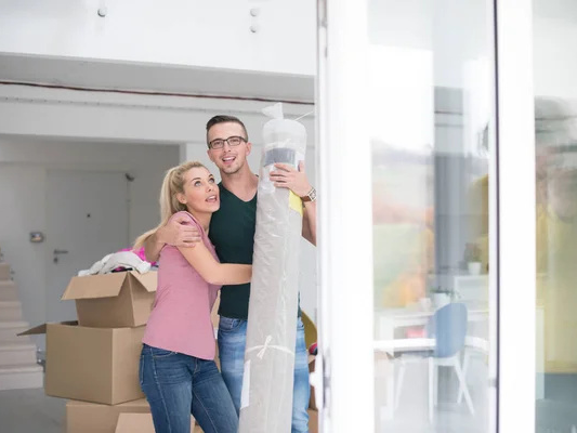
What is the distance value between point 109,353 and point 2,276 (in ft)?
13.7

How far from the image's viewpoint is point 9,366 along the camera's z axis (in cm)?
667

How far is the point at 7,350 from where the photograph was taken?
672 centimetres

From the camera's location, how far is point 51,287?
8.50m

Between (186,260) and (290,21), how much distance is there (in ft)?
9.11

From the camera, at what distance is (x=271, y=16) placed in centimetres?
491

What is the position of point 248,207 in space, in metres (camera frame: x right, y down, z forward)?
(-0.13, -0.03, 2.59)

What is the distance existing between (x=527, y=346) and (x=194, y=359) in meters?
1.22

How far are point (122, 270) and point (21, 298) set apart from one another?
480cm

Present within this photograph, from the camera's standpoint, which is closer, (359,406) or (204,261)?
(359,406)

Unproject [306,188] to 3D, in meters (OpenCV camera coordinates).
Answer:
(0.06, -0.08, 2.33)

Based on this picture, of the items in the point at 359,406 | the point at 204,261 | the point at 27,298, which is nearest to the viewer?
the point at 359,406

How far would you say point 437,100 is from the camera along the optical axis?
173 centimetres

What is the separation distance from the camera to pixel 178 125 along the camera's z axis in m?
6.04

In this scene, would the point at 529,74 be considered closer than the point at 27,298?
Yes

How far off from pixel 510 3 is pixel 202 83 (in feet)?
13.1

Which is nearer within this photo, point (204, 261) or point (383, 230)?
point (383, 230)

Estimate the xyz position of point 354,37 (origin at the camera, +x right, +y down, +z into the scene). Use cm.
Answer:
(14, -38, 166)

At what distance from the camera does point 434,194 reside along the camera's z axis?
1.71 metres

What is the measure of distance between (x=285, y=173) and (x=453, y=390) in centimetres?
85

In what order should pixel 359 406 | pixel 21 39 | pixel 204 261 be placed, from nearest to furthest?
pixel 359 406 < pixel 204 261 < pixel 21 39

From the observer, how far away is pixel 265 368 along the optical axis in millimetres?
2269

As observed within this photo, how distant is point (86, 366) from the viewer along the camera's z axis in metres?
3.87
